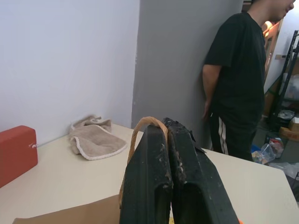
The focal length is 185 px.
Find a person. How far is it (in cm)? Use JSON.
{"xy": [233, 79], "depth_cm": 87.8}
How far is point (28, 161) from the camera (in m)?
0.508
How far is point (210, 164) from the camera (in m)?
0.066
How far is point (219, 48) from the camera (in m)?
0.849
